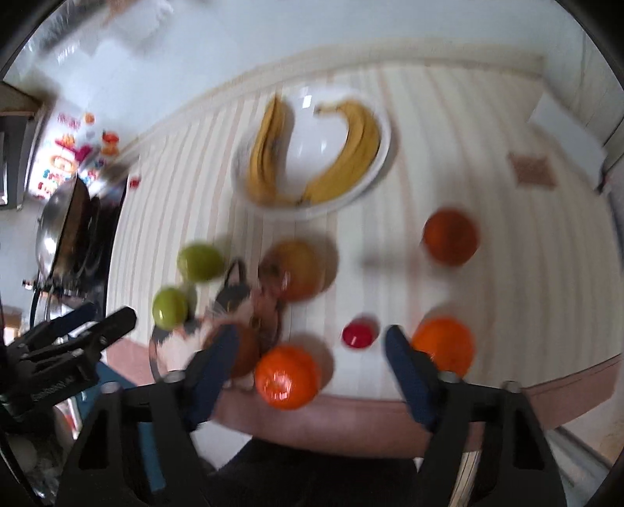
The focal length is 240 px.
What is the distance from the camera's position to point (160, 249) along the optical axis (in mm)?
366

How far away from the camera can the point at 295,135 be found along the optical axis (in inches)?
11.84

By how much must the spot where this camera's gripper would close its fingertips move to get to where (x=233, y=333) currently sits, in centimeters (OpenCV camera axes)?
(-3.7, -0.5, -2.4)

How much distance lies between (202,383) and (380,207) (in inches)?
9.19

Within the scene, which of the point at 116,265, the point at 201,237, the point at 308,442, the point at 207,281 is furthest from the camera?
the point at 116,265

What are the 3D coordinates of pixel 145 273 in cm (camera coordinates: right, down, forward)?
(-30.6, 1.7, 37.3)

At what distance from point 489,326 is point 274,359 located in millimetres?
213

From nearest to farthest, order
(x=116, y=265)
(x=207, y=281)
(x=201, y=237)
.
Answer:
(x=207, y=281) < (x=201, y=237) < (x=116, y=265)

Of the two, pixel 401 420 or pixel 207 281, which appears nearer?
pixel 401 420

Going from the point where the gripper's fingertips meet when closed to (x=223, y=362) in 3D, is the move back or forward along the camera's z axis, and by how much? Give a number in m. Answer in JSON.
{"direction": "back", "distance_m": 0.038}

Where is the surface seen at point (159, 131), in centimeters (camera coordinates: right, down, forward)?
(-36.3, -32.1, 43.3)

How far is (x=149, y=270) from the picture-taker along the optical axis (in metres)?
0.369

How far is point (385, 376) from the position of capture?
21.1 cm

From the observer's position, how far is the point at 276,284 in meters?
0.213

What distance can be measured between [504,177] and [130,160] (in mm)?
836

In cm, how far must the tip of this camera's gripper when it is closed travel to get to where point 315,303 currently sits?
12.3

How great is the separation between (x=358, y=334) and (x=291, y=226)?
145mm

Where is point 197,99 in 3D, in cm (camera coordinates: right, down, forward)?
(-23.3, -34.2, 37.2)

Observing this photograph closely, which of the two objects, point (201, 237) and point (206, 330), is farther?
point (201, 237)

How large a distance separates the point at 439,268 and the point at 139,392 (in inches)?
9.74

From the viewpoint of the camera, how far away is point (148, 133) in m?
0.437

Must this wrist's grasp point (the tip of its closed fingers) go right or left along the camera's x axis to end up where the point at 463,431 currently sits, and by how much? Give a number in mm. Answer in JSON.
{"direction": "right", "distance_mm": 42}

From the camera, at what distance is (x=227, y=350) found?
9.7cm

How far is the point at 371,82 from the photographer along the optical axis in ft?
0.938

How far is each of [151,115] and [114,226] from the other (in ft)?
0.977

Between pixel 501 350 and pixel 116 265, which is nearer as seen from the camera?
pixel 501 350

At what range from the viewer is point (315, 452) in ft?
0.712
